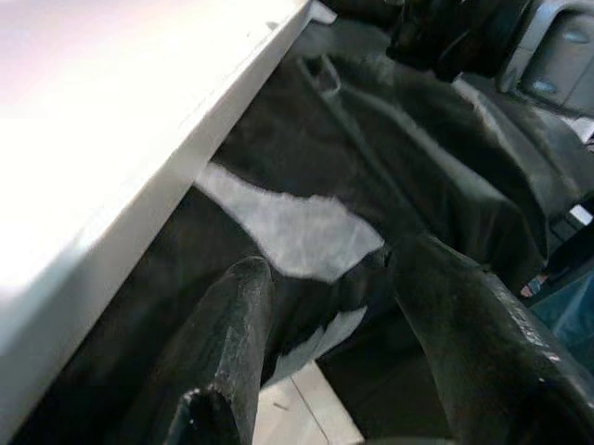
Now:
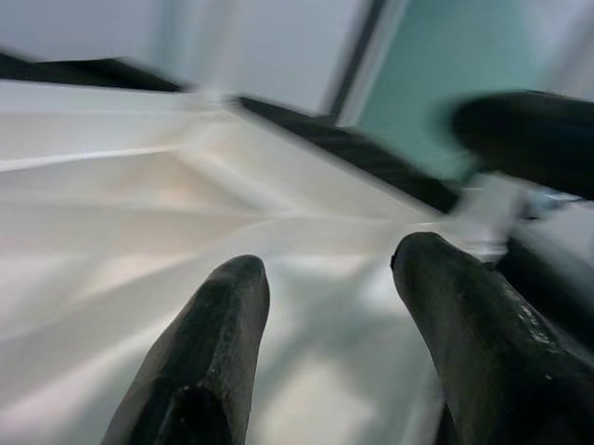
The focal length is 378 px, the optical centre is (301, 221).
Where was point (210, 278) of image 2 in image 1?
on the gripper
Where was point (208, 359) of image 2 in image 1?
on the gripper
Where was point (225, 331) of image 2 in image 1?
on the gripper
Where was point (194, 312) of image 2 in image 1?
on the gripper
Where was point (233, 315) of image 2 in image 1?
on the gripper
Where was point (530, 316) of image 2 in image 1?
on the gripper
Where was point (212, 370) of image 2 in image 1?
on the gripper
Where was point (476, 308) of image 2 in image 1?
on the gripper
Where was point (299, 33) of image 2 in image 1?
out of view
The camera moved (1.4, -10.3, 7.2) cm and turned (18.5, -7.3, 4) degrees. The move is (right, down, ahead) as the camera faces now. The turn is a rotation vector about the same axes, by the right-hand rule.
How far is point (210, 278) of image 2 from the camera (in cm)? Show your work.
In image 1: it moves with the camera, so can't triangulate
Depth by eye ~ 8.2 cm
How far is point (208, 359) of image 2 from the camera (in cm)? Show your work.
In image 1: it moves with the camera, so can't triangulate
Depth by eye ~ 6.0 cm
